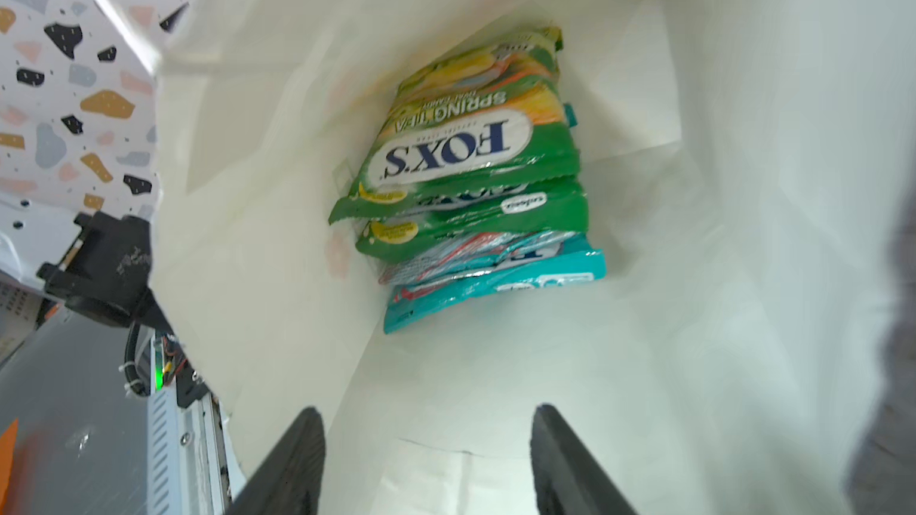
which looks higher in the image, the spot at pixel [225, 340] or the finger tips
the spot at pixel [225, 340]
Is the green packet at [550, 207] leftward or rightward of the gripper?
right
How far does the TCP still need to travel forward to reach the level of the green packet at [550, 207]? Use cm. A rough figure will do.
13 cm
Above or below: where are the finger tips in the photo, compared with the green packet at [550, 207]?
below
